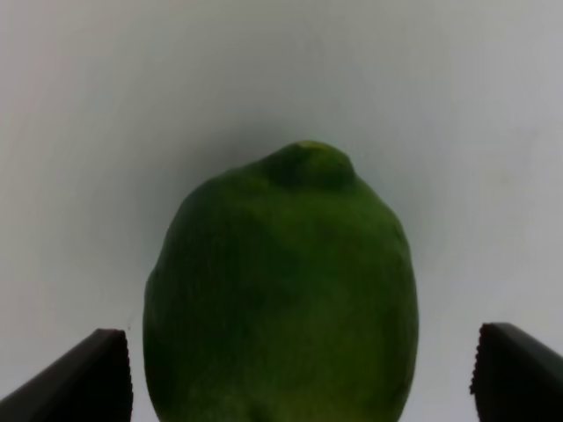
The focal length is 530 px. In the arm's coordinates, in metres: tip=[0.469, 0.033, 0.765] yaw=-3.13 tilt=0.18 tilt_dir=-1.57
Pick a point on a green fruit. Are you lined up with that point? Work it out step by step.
Green fruit: at (282, 314)
Spot straight below the gripper: (300, 343)
Gap right in the image: about -0.004 m
Gap up in the image: about 0.019 m
Image right, in the arm's axes = (cos(yaw), sin(yaw)) = (cos(-3.13), sin(-3.13)) = (-1.000, -0.012)
Image up, in the arm's axes = (-sin(yaw), cos(yaw)) = (0.012, -1.000)
Move = gap right * image right + gap up * image up = -0.004 * (-1.000, -0.012) + 0.019 * (0.012, -1.000) = (0.004, -0.019) m
Goal = tip + move = (0.469, 0.033) + (0.004, -0.019) = (0.473, 0.014) m
Length of the move = sqrt(0.004^2 + (-0.019)^2) = 0.019 m
Lined up (within 0.02 m)? 0.019 < 0.02, so yes
